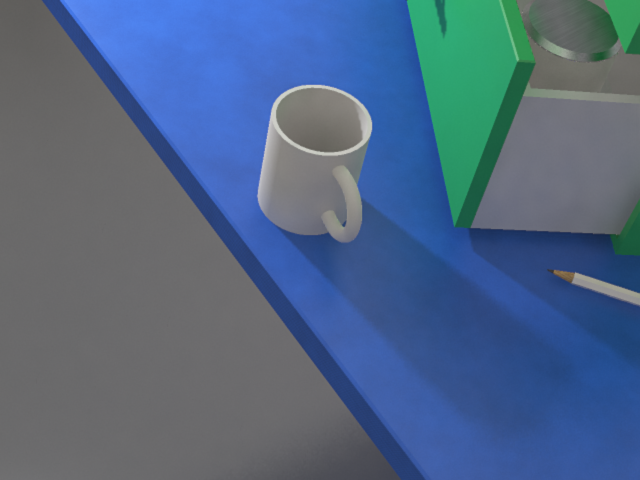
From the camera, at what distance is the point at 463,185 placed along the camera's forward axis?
77.0cm

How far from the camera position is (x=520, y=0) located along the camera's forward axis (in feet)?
3.212

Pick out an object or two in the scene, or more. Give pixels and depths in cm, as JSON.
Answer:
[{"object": "mug", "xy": [311, 176], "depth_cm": 72.8}]

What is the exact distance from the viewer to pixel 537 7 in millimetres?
787

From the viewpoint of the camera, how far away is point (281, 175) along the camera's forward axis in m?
0.740

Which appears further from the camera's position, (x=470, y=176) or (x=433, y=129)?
(x=433, y=129)

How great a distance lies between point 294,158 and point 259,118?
13.1 cm

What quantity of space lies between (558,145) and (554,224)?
82 mm

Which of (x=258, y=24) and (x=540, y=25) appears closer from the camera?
(x=540, y=25)

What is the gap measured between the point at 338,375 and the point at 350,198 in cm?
11.5

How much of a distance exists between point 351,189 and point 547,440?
202 mm

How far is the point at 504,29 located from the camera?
0.697 meters

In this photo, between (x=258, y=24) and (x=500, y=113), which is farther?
(x=258, y=24)

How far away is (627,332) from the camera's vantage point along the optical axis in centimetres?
76.1

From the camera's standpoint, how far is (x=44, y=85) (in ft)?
6.040

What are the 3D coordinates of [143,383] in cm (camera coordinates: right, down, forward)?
(-24.0, 19.5, 149.6)

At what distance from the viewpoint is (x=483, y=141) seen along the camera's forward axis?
0.730 m

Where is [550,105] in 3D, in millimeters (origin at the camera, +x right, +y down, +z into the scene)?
(148, -86, 705)
